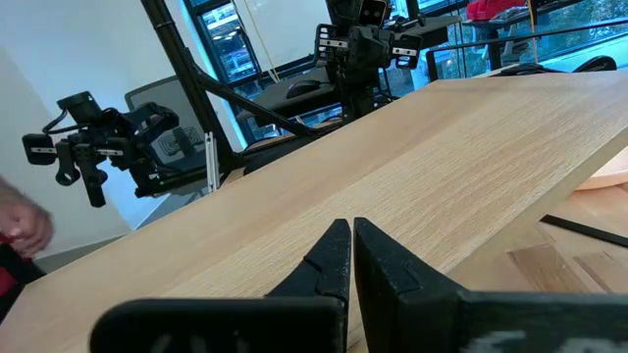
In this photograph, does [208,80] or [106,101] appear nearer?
[208,80]

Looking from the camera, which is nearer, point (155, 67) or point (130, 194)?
point (155, 67)

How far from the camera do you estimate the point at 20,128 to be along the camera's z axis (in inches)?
95.99

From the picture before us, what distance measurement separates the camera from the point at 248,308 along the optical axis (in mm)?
35

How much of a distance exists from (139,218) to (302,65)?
214.3 cm

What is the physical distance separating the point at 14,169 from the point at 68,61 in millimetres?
995

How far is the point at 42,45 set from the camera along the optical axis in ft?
7.580

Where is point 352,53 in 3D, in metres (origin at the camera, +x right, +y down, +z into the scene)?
(0.052, -0.203, 0.522)

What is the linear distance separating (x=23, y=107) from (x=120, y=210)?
1040 millimetres

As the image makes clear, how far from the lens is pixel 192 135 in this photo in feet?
7.935

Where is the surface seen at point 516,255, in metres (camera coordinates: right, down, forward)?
(0.180, 0.072, 0.292)

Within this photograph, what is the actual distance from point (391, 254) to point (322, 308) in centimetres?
4.5

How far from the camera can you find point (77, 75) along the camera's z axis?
7.973 feet

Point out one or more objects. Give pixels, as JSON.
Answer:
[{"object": "shelf board", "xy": [412, 186]}]

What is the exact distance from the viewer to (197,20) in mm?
3332

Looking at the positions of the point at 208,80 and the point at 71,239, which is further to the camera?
the point at 71,239

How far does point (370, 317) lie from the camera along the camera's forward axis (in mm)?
80

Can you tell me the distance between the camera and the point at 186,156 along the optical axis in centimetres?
246.5
